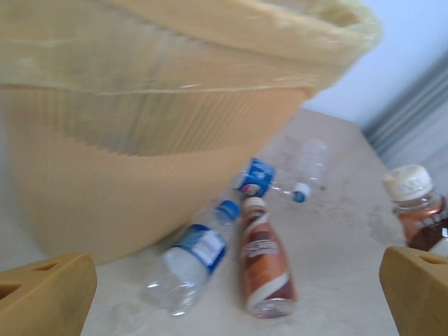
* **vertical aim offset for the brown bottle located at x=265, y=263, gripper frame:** Down 18.9 centimeters
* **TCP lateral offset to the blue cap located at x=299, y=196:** Right 10.9 centimeters
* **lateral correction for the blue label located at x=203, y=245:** Left
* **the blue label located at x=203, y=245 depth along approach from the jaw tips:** 16.9 centimeters
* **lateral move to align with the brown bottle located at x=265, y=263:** Right 3.7 centimeters
